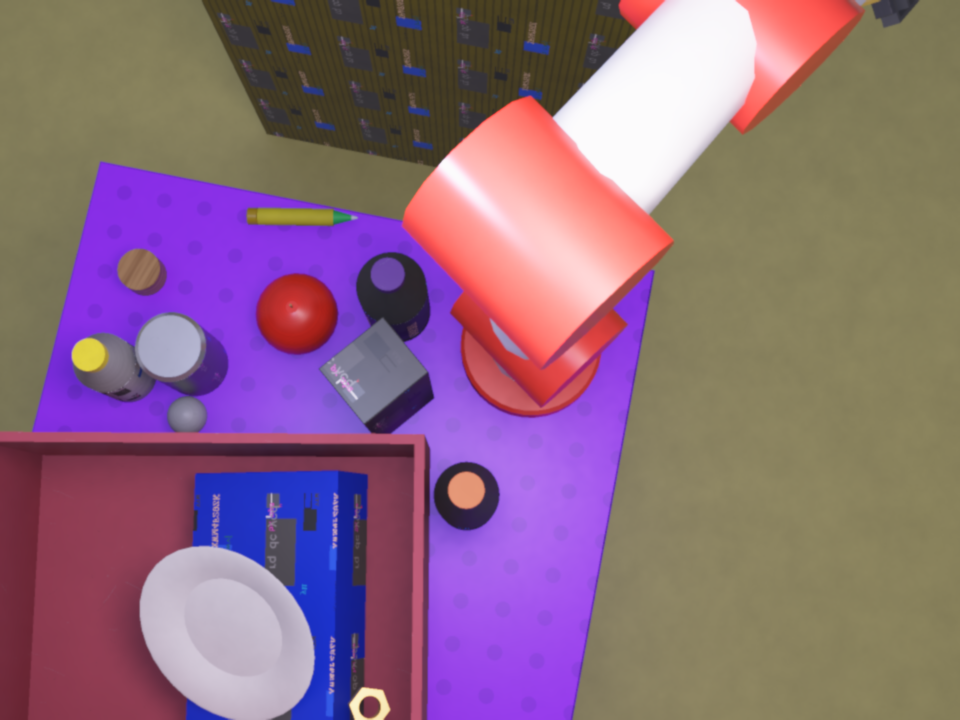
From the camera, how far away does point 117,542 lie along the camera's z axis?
4.195 feet

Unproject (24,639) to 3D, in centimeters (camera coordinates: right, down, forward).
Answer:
(-44.2, 27.1, 124.2)

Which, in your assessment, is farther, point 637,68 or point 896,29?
point 896,29

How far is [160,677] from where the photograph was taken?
126.0 cm

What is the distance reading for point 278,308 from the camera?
1243mm

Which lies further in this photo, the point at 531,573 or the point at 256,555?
the point at 531,573

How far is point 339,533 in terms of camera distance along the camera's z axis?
117.3 cm

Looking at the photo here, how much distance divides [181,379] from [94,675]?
1.045 feet

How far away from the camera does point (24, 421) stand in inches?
81.51

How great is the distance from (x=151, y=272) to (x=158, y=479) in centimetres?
20.9

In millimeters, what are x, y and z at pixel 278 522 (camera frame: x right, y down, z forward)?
(-188, 151, 1192)

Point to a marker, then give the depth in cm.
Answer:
(296,216), 131.4 cm

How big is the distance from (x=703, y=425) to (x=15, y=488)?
1180 millimetres

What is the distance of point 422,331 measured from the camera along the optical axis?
131.4cm

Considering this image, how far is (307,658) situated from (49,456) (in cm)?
36.5

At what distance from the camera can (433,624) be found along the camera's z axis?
127.2 centimetres

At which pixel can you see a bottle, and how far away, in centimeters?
(394, 293), 116.1 centimeters

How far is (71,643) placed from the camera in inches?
49.76

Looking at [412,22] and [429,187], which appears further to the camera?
[412,22]
